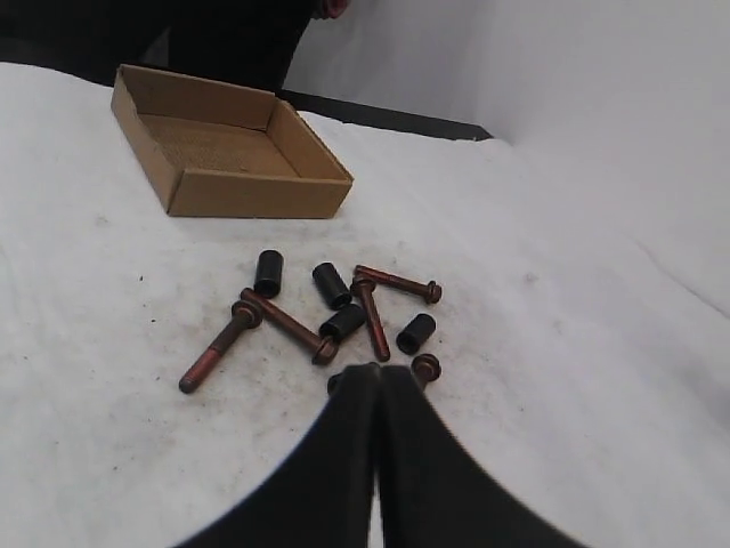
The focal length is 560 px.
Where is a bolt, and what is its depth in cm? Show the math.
Location: (426, 368)
Edges: (418, 355), (434, 380)
Size in pixels = sqrt((434 - 418)**2 + (380 - 355)**2) = 30 px
True size ~ 1.9 cm
Distance from the camera = focal length * true size / size in pixels = 560 * 1.9 / 30 = 35.5 cm
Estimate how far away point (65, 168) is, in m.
0.391
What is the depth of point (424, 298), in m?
0.456
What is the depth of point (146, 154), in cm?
41.7
